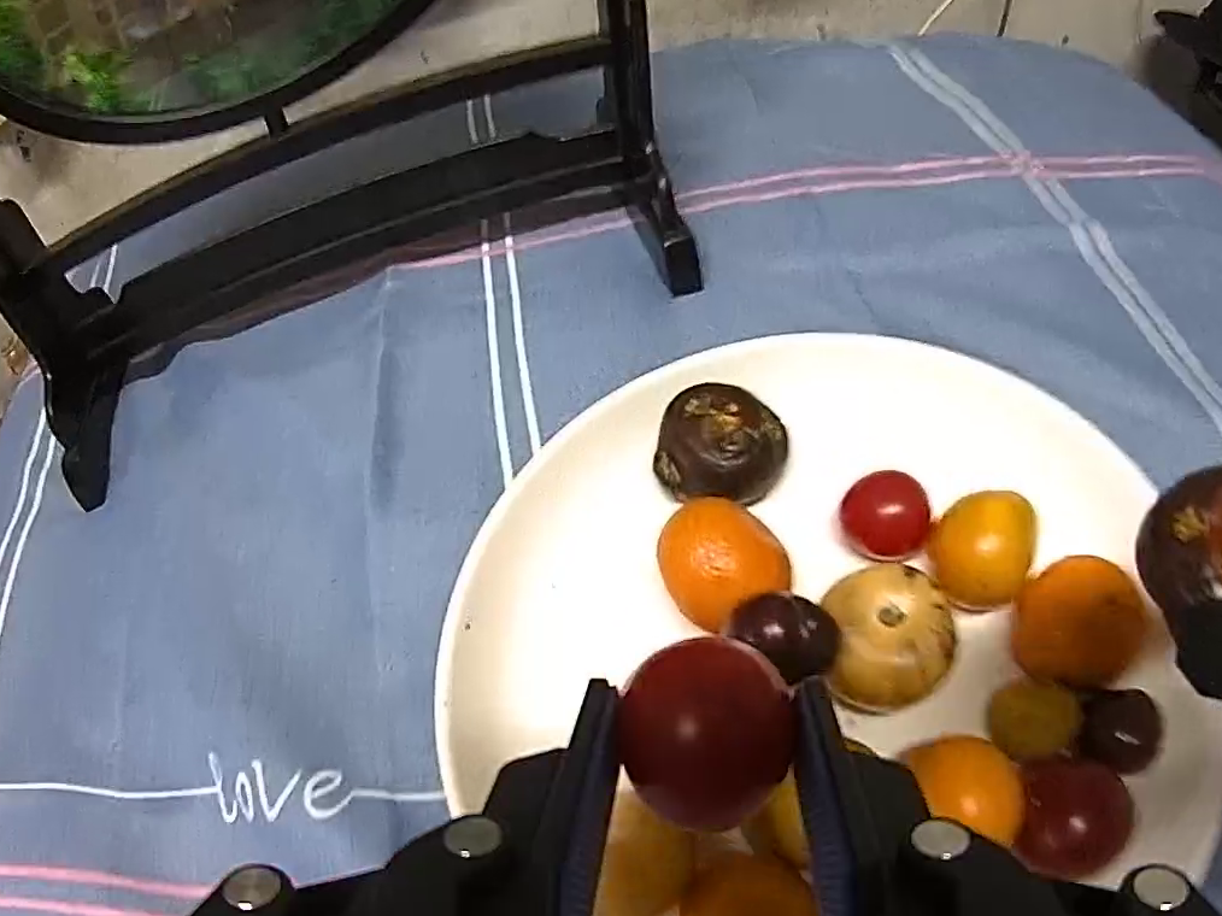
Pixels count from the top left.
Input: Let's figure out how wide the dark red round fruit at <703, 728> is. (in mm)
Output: About 29 millimeters.
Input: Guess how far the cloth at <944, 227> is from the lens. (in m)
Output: About 0.355 meters.
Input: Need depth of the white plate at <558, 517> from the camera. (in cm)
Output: About 25.0 centimeters.
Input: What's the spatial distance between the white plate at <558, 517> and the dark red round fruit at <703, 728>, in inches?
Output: About 6.1 inches.
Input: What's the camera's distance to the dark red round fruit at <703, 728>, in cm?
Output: About 10.7 centimeters.
